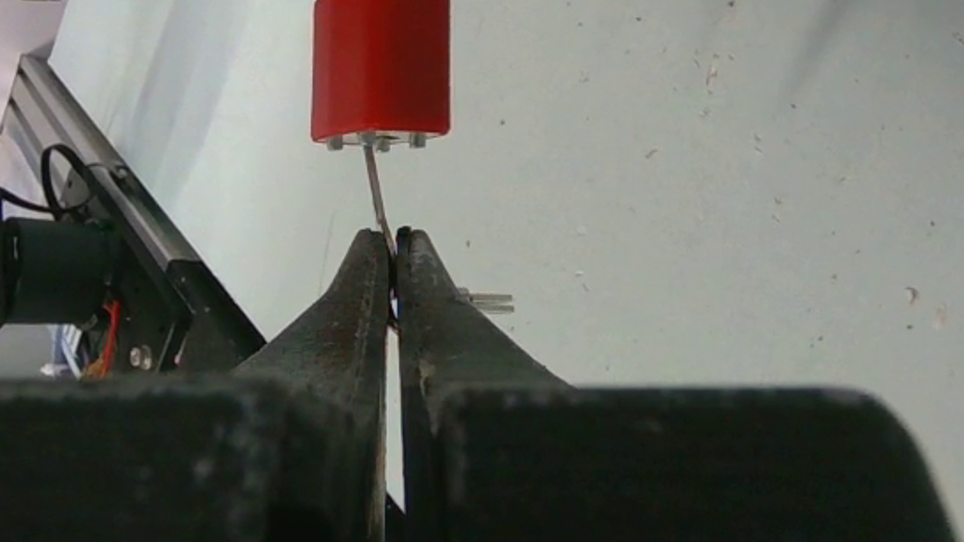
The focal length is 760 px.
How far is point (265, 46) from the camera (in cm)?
39.6
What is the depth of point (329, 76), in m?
0.138
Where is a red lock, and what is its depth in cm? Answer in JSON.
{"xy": [384, 7], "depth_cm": 13.4}
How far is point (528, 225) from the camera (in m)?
0.259
